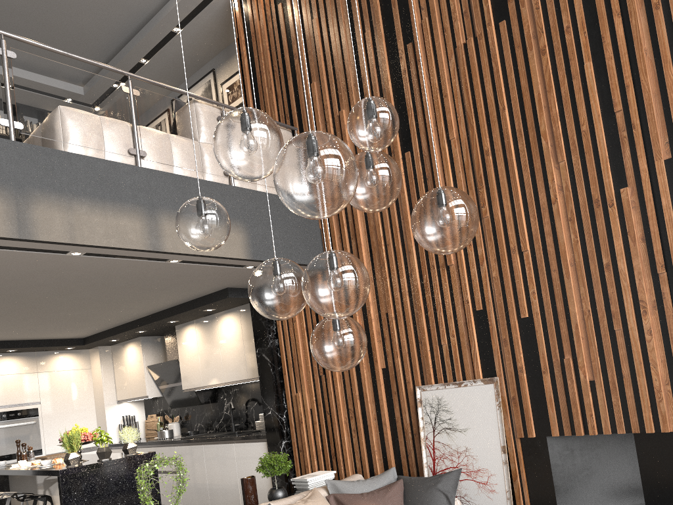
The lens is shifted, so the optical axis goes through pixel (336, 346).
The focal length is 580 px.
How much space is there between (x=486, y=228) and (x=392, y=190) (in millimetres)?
2216

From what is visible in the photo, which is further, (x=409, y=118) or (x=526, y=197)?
(x=409, y=118)

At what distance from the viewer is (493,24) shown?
4.11m

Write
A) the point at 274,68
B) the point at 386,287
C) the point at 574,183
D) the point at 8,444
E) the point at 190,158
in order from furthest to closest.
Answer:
the point at 8,444, the point at 274,68, the point at 386,287, the point at 190,158, the point at 574,183

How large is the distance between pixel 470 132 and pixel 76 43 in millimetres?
5214

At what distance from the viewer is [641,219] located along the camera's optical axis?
11.5 feet

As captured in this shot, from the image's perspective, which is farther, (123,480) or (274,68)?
(274,68)

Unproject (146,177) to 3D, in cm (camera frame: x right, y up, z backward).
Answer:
(-134, 119, -406)

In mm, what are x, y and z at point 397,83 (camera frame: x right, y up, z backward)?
(496, 2147, -4697)

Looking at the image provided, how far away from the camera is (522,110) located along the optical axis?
4.00 metres

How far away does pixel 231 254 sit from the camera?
4.51 meters

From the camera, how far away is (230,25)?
654 centimetres

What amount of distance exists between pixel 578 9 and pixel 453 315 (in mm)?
2164

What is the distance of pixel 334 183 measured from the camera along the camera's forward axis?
1507mm

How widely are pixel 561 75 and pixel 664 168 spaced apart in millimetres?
948

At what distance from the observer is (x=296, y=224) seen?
5098 millimetres

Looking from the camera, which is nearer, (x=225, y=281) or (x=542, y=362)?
(x=542, y=362)

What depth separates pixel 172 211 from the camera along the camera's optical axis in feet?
13.7

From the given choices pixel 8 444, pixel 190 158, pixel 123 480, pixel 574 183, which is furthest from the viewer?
pixel 8 444

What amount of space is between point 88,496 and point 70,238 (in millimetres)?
2471

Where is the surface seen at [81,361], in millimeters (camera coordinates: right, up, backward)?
(-3667, -218, -8284)

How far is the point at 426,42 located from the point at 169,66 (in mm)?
4027

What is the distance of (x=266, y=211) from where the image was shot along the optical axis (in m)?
4.85
